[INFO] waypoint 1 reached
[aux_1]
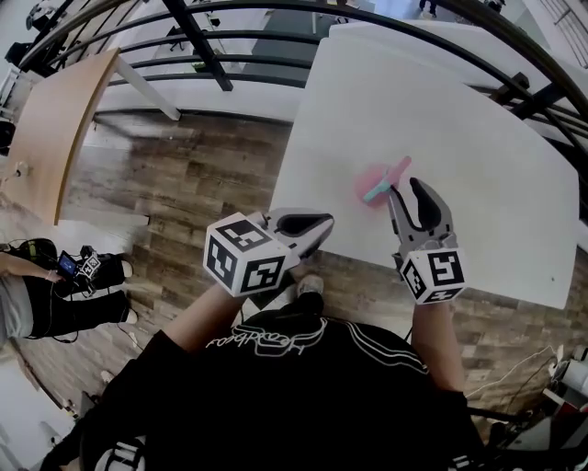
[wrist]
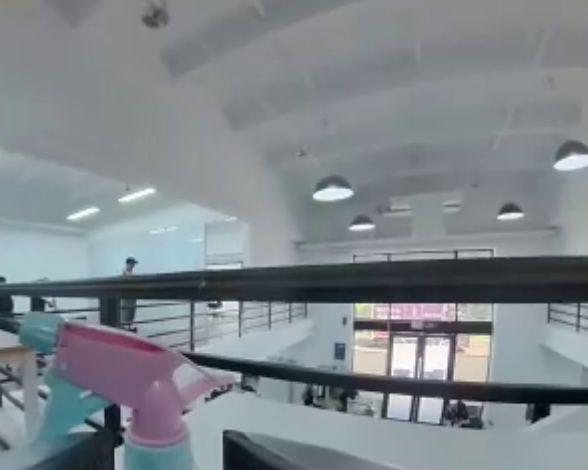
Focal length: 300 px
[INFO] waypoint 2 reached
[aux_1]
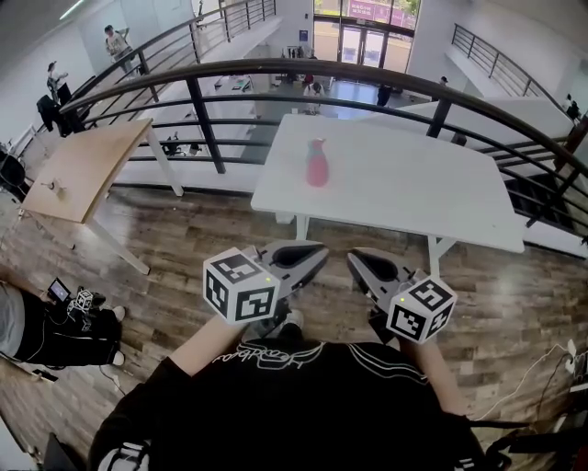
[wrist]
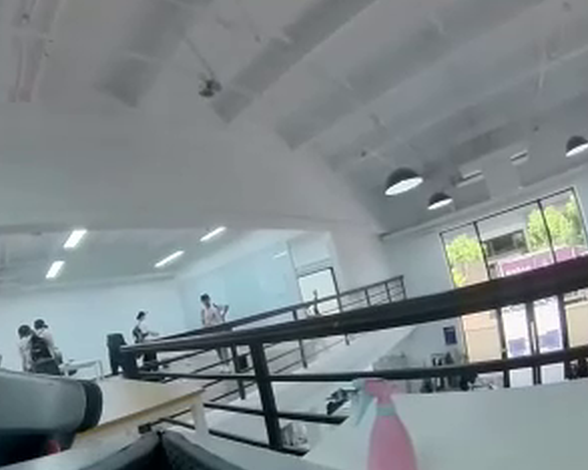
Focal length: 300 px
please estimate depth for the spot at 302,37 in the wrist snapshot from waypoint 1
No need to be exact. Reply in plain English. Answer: 3.7 m from the camera.
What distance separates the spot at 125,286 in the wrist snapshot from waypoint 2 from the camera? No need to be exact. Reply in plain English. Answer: Maybe 7.2 m.
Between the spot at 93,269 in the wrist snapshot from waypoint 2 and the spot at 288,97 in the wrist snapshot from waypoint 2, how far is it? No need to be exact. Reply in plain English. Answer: About 5.6 m, straight-line.
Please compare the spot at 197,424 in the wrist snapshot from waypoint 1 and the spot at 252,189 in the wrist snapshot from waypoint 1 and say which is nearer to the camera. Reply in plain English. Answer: It's the spot at 197,424 in the wrist snapshot from waypoint 1.
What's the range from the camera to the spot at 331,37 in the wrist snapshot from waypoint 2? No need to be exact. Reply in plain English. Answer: Looks like 3.8 m.
